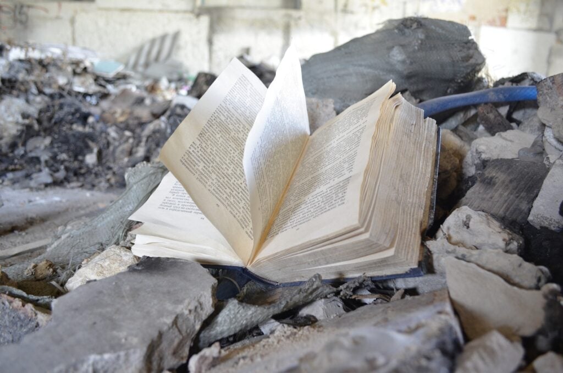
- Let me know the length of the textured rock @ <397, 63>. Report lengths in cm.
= 22.4
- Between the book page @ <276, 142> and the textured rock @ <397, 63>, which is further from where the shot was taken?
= textured rock
